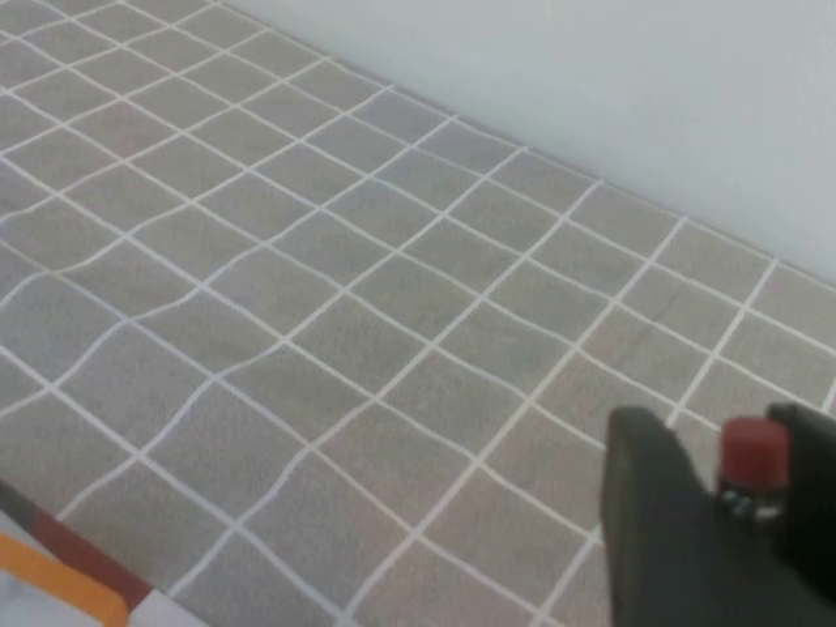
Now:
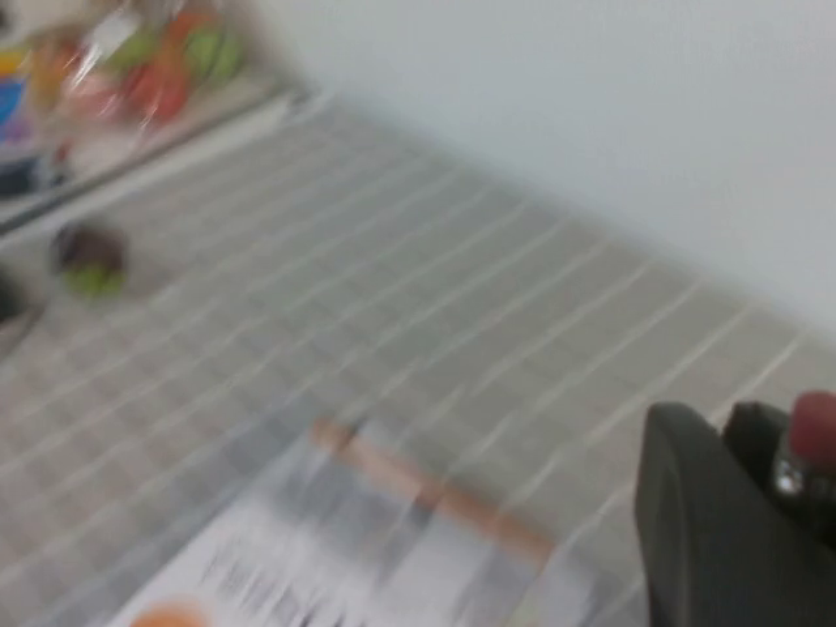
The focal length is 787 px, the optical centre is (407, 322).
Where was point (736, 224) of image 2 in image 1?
[505, 22]
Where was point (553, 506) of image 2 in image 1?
[197, 467]
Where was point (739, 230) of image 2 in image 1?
[510, 34]
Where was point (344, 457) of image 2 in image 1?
out of view
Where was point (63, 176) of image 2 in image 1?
out of view
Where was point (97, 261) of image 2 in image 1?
out of view
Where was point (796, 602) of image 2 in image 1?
on the gripper
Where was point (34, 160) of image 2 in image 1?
out of view
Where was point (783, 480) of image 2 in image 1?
on the gripper
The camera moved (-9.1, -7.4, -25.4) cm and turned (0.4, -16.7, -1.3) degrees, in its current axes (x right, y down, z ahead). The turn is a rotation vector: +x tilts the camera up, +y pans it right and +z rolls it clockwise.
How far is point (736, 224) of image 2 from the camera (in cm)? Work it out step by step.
Same point in image 1: (505, 22)
Lens distortion: small
With the camera's turn undone = (505, 22) rotated by (-0.4, 16.7, 1.3) degrees = (761, 8)
Disparity in y = 8 − 224 = -216 px
Pixels from centre = 8 − 322 = -314 px
Depth = (focal length × move down − pixels from centre × move ahead) / disparity = (787 × (-7.4) − (-314) × (-25.4)) / (-216) = (-5823.8 − 7975.6) / (-216) = -13799.4 / (-216) = 63.9 cm
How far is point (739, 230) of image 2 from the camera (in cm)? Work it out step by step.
Same point in image 1: (510, 34)
Lens distortion: small
With the camera's turn undone = (510, 34) rotated by (-0.4, 16.7, 1.3) degrees = (767, 21)
Disparity in y = 21 − 230 = -209 px
Pixels from centre = 21 − 322 = -301 px
Depth = (focal length × move down − pixels from centre × move ahead) / disparity = (787 × (-7.4) − (-301) × (-25.4)) / (-209) = (-5823.8 − 7645.4) / (-209) = -13469.2 / (-209) = 64.4 cm
